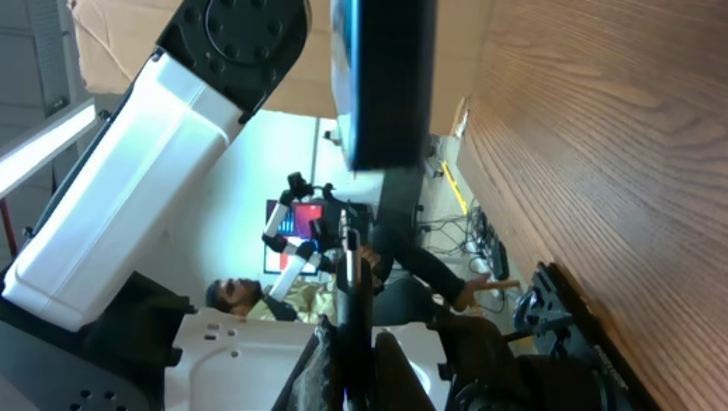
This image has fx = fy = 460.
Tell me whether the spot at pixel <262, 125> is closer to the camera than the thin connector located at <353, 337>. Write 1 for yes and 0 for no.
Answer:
0
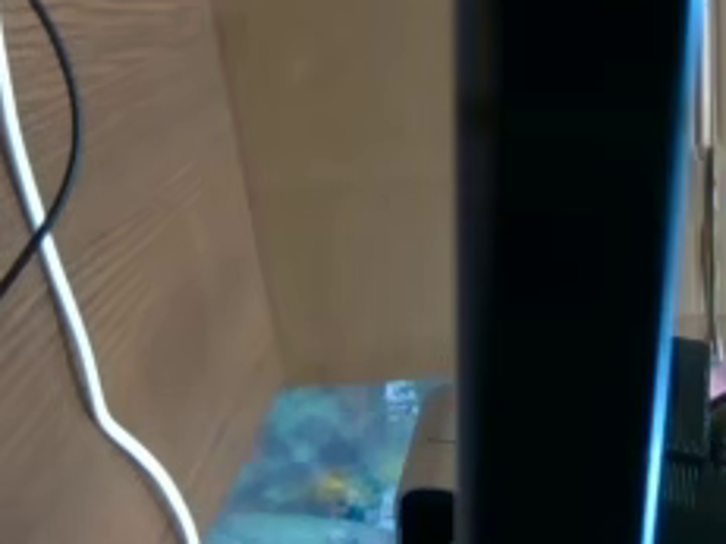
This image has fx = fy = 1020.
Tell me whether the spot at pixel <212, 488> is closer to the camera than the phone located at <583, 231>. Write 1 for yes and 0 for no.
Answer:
0
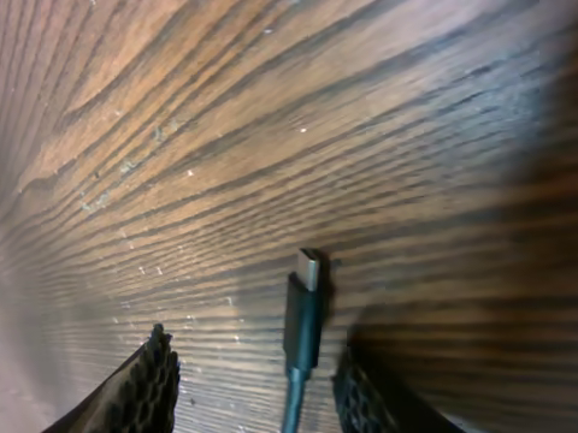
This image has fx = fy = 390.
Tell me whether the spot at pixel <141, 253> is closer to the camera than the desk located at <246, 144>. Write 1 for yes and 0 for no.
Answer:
0
